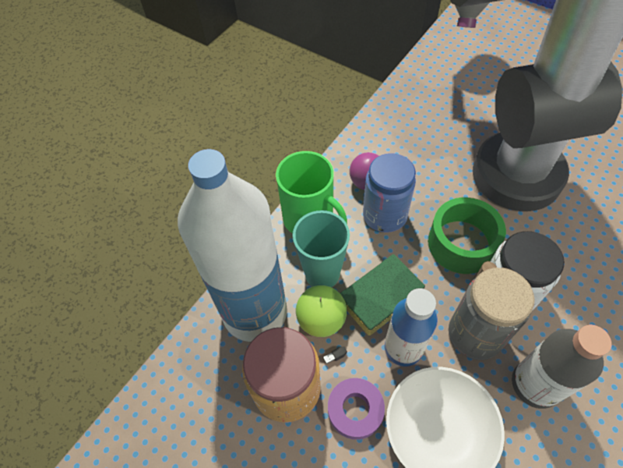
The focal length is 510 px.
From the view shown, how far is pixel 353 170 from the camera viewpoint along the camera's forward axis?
2.453ft

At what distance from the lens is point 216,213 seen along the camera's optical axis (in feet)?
1.439

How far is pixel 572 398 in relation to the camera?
610 millimetres

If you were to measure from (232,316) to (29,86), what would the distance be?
169.9 centimetres

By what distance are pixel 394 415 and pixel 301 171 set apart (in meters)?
0.348

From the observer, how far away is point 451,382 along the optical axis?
60.8 centimetres

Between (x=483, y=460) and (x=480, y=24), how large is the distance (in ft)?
2.574

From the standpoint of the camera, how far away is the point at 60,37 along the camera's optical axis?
199.7 cm

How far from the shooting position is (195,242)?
0.460m

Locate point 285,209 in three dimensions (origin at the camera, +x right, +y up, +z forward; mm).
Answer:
(-36, 34, 700)

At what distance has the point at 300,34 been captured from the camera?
1.871 metres

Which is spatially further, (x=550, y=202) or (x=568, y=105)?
(x=550, y=202)

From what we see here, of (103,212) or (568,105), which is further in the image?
(103,212)

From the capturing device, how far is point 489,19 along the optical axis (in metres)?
0.980

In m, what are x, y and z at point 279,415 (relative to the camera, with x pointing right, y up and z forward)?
(-0.036, -0.204, 0.568)

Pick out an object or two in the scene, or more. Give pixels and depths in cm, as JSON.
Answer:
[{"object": "bottle", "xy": [233, 246], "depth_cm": 45.8}, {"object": "jar", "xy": [491, 313], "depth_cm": 53.6}]

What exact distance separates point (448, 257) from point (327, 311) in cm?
18.8

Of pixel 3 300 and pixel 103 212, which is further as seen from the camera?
pixel 103 212
